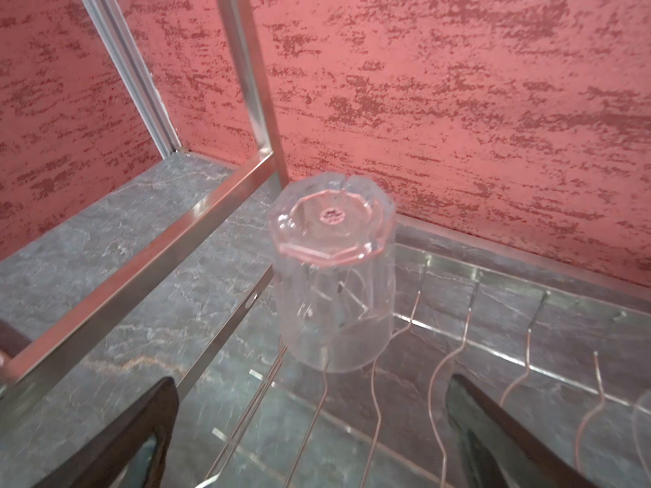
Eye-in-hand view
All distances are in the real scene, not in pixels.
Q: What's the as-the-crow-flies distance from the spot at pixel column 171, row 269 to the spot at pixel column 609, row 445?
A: approx. 28.2 centimeters
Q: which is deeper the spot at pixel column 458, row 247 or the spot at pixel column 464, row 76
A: the spot at pixel column 458, row 247
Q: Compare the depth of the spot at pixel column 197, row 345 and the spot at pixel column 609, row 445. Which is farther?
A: the spot at pixel column 197, row 345
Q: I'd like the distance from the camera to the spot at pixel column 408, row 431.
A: approx. 20.0 centimeters
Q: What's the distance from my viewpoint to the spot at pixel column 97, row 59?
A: approx. 42.7 centimeters
